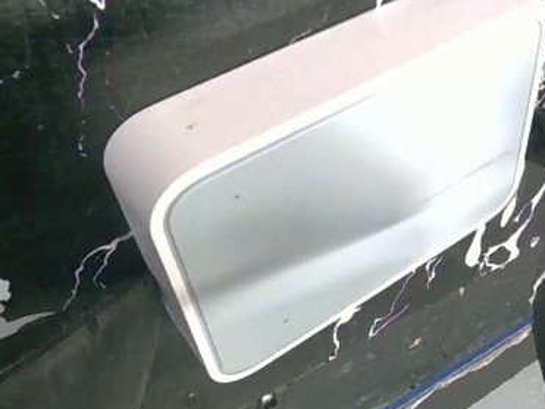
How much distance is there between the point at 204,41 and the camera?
0.410 feet

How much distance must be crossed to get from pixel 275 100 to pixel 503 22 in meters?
0.055

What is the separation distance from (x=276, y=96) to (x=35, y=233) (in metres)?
0.054

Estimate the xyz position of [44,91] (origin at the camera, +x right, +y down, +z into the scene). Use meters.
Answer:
(-0.038, -0.019, 0.114)

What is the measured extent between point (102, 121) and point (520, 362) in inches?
12.47

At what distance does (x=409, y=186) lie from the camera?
0.493 ft

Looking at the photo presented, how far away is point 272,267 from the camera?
0.140 meters

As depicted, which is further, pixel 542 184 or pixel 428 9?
pixel 542 184

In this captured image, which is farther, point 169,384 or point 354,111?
point 169,384

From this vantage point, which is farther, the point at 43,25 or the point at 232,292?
the point at 232,292

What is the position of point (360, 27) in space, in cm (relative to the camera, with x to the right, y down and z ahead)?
(1.9, -3.8, 13.7)

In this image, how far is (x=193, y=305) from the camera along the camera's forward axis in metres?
0.134

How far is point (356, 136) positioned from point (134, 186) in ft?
0.146

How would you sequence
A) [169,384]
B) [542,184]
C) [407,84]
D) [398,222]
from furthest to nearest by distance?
[542,184]
[169,384]
[398,222]
[407,84]

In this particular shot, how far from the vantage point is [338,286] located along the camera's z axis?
0.517ft

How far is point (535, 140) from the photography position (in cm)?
19.6

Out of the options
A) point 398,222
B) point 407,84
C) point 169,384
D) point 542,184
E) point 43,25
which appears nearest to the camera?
point 43,25

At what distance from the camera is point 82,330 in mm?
112

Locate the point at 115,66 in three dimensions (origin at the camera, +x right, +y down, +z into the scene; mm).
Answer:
(-28, -25, 118)

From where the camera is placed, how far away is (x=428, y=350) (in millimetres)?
277

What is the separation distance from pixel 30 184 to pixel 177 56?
36 mm

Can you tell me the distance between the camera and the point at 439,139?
5.72 inches

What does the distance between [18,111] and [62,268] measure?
38mm
